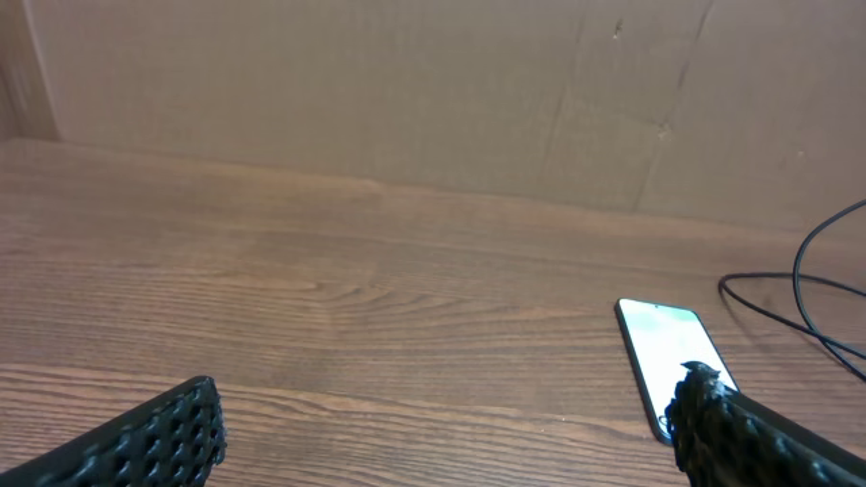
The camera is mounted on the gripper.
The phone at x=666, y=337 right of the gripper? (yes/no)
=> yes
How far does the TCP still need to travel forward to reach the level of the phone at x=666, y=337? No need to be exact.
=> 24 centimeters
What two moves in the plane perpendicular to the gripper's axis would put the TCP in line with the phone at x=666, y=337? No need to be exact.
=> right by 20 centimeters and down by 17 centimeters
